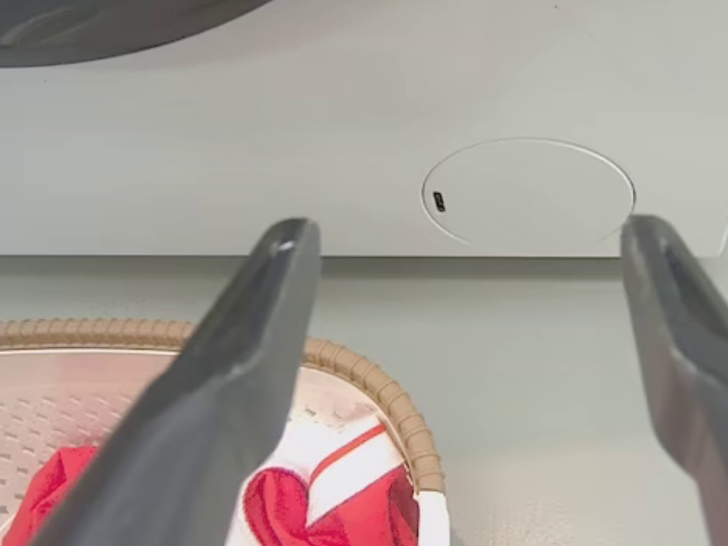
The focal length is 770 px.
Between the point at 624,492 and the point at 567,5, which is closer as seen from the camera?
the point at 567,5

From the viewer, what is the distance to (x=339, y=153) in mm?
351

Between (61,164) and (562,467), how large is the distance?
0.296 m

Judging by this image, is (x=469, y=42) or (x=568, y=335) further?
(x=568, y=335)

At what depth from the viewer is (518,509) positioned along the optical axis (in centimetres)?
40.7

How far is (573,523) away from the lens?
1.302 feet

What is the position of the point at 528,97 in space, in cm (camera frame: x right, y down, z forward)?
(6.5, -7.1, 30.1)

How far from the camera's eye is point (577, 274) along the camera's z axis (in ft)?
1.547

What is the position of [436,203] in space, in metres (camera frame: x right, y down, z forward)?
(0.035, -0.035, 0.372)

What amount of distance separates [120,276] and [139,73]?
0.250m

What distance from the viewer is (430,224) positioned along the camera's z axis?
15.34 inches

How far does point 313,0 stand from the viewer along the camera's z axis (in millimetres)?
277

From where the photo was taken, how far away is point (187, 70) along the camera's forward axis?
0.322 metres

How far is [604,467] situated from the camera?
1.338 feet

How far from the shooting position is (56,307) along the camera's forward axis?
1.817ft

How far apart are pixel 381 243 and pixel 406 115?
0.331 ft

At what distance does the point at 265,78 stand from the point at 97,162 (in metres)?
0.115

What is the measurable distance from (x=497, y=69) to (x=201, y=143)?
0.471ft

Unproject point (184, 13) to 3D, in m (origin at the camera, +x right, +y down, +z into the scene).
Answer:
(-0.059, -0.087, 0.264)

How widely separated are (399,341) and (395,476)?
19.1 centimetres
